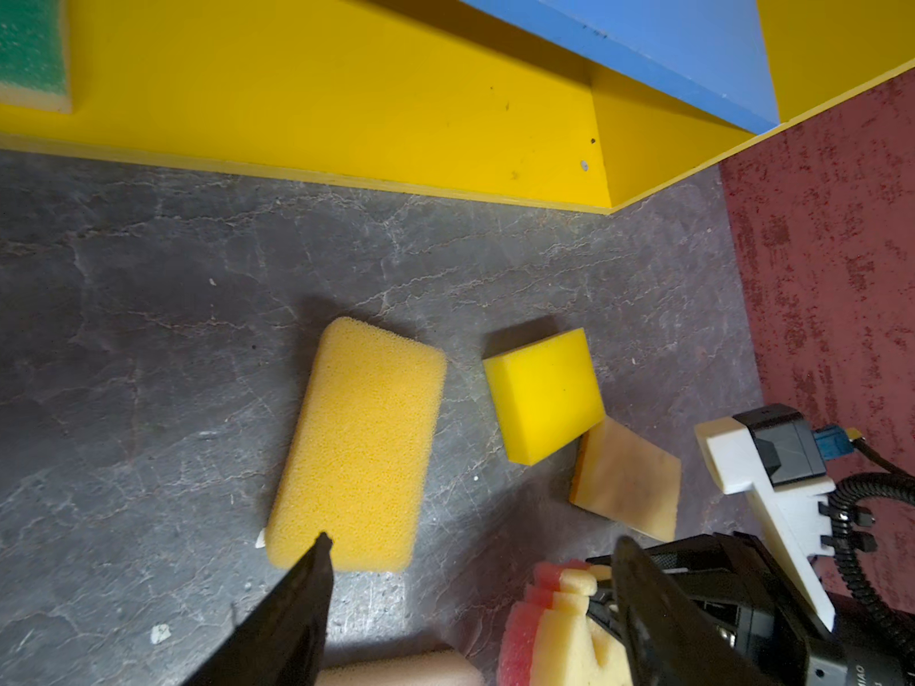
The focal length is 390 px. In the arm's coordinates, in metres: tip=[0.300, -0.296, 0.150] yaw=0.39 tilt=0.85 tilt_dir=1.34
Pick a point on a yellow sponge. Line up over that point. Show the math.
Yellow sponge: at (360, 449)
Going straight down, the gripper lands at: (337, 492)
Gap right in the image ~ 0.010 m
Gap up in the image ~ 0.020 m
Image right, in the arm's axes = (cos(yaw), sin(yaw)) = (cos(0.39), sin(0.39)) = (0.925, 0.380)
Image up, in the arm's axes = (-sin(yaw), cos(yaw)) = (-0.380, 0.925)
Move = gap right * image right + gap up * image up = 0.010 * (0.925, 0.380) + 0.020 * (-0.380, 0.925) = (0.002, 0.022) m
Target = tip + move = (0.300, -0.296) + (0.002, 0.022) = (0.302, -0.274) m
Length of the move = sqrt(0.002**2 + 0.022**2) = 0.022 m
Lined up before the move (within 0.02 m)? 0.022 >= 0.02, so no
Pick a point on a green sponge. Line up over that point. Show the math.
Green sponge: at (17, 46)
Going straight down, the gripper lands at: (337, 492)
Gap right in the image ~ -0.126 m
Gap up in the image ~ 0.159 m
Image right, in the arm's axes = (cos(yaw), sin(yaw)) = (cos(0.39), sin(0.39)) = (0.925, 0.380)
Image up, in the arm's axes = (-sin(yaw), cos(yaw)) = (-0.380, 0.925)
Move = gap right * image right + gap up * image up = -0.126 * (0.925, 0.380) + 0.159 * (-0.380, 0.925) = (-0.177, 0.099) m
Target = tip + move = (0.300, -0.296) + (-0.177, 0.099) = (0.123, -0.197) m
Length of the move = sqrt((-0.177)**2 + 0.099**2) = 0.203 m
Lined up before the move (within 0.02 m)? 0.203 >= 0.02, so no
